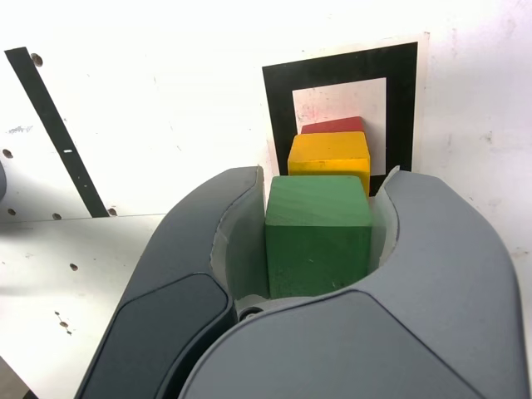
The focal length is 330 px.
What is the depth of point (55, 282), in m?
0.37
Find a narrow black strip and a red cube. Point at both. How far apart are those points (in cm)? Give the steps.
Narrow black strip: at (53, 130), depth ≈ 27.0 cm
Red cube: at (332, 125), depth ≈ 22.4 cm
Gap across the image ≈ 22.4 cm
Depth gap = 27.0 − 22.4 = 4.6 cm
Total distance = √(gap across the image² + depth gap²) = √(22.4² + 4.6²) = 22.9 cm
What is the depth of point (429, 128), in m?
0.22
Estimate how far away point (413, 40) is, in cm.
19.6
